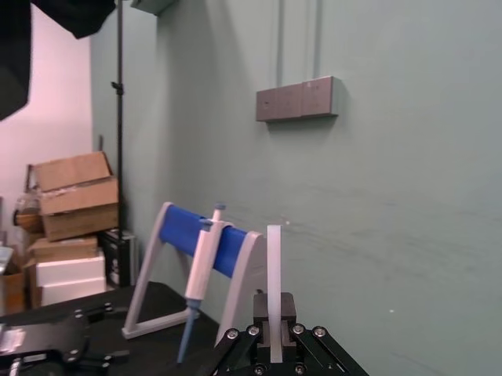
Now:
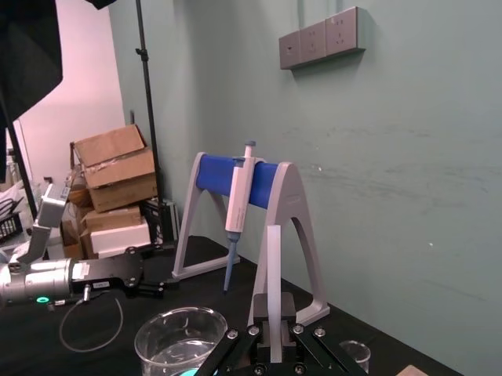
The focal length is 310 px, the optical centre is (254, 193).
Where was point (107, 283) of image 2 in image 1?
[43, 356]
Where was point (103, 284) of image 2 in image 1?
[38, 357]
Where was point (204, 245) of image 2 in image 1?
[162, 295]
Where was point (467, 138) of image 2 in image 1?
[427, 212]
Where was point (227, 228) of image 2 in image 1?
[188, 294]
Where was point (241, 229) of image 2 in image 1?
[202, 297]
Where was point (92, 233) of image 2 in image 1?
[40, 264]
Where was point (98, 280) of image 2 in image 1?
[32, 353]
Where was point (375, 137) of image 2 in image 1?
[342, 199]
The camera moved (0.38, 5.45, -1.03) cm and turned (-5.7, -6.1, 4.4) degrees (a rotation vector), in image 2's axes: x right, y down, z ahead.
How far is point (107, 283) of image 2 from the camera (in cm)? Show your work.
Same point in image 1: (43, 356)
Lens distortion: small
Corrected for the turn = (43, 356) rotated by (5.7, 6.1, -4.4) degrees = (107, 323)
Shift in y = 323 - 283 = 40 px
Pixels from centre = 323 - 193 = 130 px
Depth = (focal length × move down - pixels from centre × move ahead) / shift = (310 × 5.45 - 130 × (-1.03)) / 40 = (1689.5 - (-133.9)) / 40 = 1823.4 / 40 = 45.6 cm
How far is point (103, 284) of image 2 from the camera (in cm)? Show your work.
Same point in image 1: (38, 357)
Lens distortion: small
Corrected for the turn = (38, 357) rotated by (5.7, 6.1, -4.4) degrees = (103, 324)
Shift in y = 324 - 284 = 40 px
Pixels from centre = 324 - 193 = 131 px
Depth = (focal length × move down - pixels from centre × move ahead) / shift = (310 × 5.45 - 131 × (-1.03)) / 40 = (1689.5 - (-134.93)) / 40 = 1824.43 / 40 = 45.6 cm
